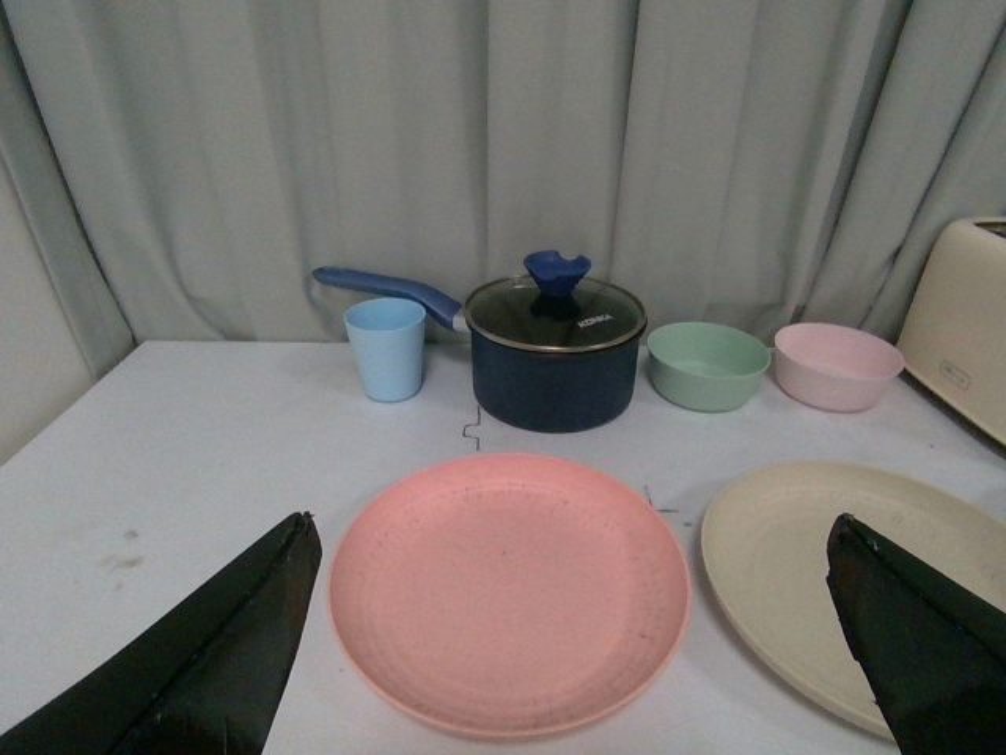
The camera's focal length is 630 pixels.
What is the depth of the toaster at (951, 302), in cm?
60.2
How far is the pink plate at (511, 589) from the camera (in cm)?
38.4
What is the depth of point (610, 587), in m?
0.420
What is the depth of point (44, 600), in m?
0.412
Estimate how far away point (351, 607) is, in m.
0.388
